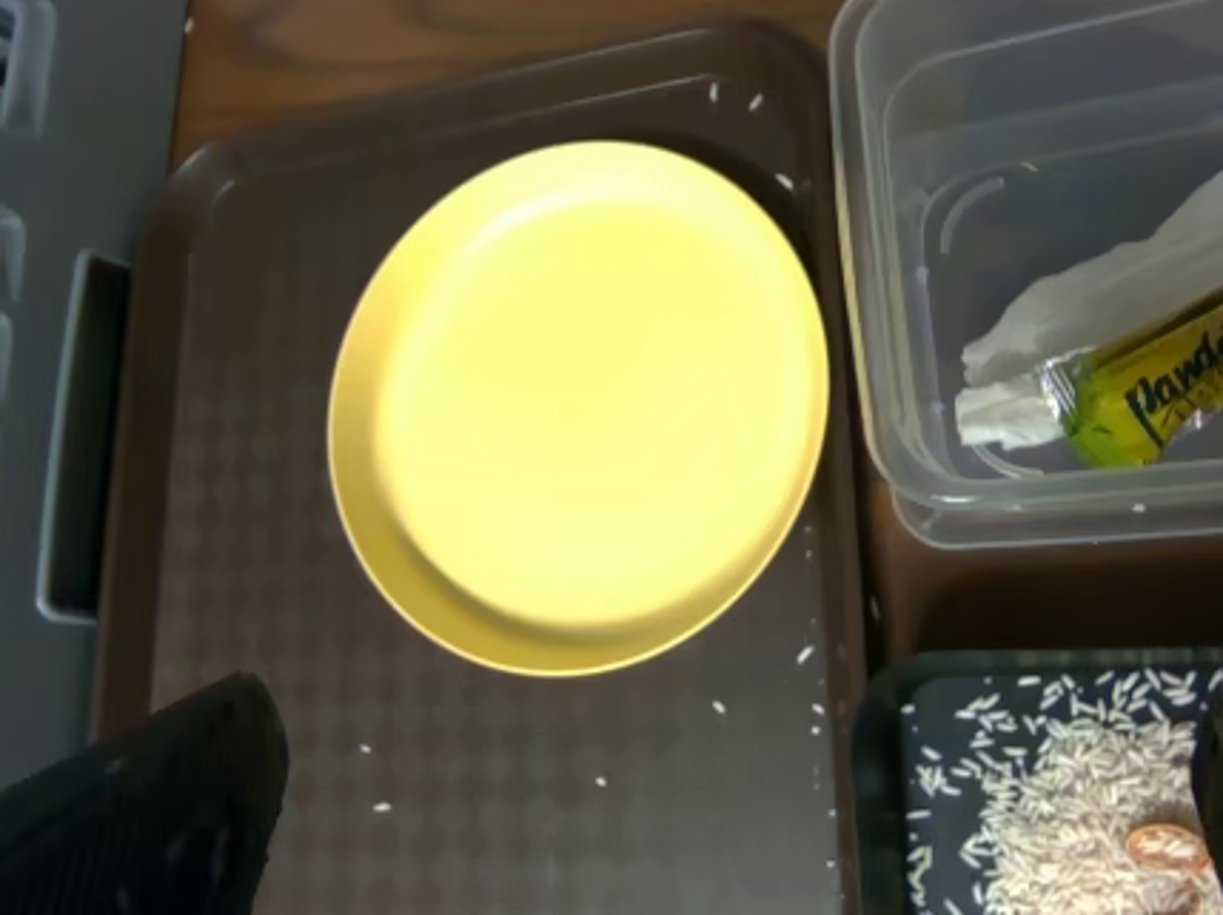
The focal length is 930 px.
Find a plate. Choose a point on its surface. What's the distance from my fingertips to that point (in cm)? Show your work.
Where the fingertips would meet: at (725, 760), depth ≈ 9.5 cm
Plate: at (580, 386), depth ≈ 33.4 cm
Ahead = object depth - fingertip depth = 33.4 - 9.5 = 23.9 cm
Right of the fingertips ≈ -5.3 cm
Down from the fingertips ≈ -4.7 cm
Straight-line distance = sqrt(ahead^2 + right^2 + down^2) = sqrt(23.9^2 + (-5.3)^2 + (-4.7)^2) = 24.9 cm
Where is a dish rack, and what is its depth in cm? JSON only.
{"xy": [4, 38], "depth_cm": 36.3}
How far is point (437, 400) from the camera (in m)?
0.347
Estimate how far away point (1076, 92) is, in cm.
28.7
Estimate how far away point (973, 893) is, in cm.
26.7
